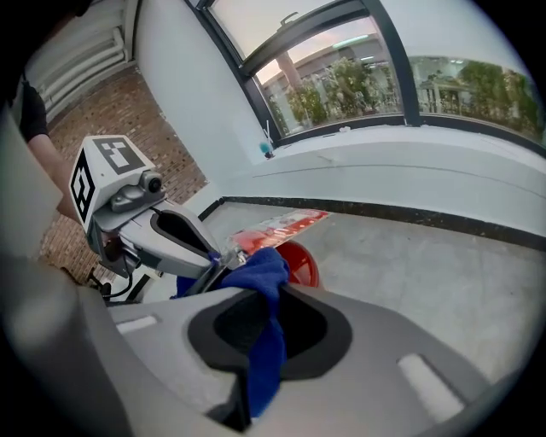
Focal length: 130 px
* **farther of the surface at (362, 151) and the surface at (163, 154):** the surface at (163, 154)
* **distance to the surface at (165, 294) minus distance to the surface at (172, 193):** -49 centimetres
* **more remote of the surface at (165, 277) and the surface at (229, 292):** the surface at (165, 277)
